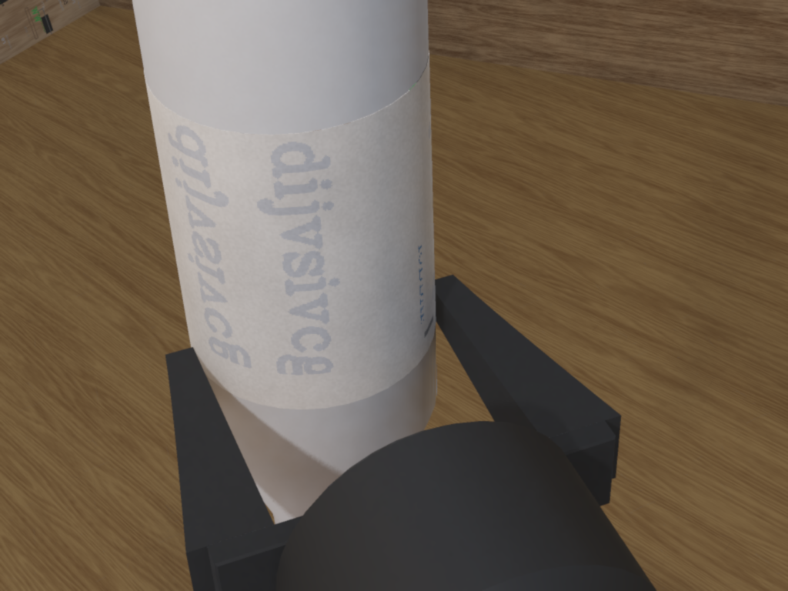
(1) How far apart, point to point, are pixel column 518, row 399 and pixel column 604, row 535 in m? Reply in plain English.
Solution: In the real scene, pixel column 518, row 399 and pixel column 604, row 535 are separated by 0.057 m, point to point.
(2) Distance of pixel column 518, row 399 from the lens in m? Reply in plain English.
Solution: Pixel column 518, row 399 sits 0.319 m from the camera.
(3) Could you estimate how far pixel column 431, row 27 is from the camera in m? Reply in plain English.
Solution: The camera is separated from pixel column 431, row 27 by 2.923 m.
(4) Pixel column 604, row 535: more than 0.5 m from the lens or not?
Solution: no
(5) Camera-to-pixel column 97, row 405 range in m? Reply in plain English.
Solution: As far as I can tell, pixel column 97, row 405 is 2.169 m from the camera.
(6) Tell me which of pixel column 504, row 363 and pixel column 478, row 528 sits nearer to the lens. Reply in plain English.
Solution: Between pixel column 504, row 363 and pixel column 478, row 528, the one that comes first in depth is pixel column 478, row 528.
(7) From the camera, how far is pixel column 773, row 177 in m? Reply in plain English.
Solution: Looking through the camera, pixel column 773, row 177 is about 2.332 m away.
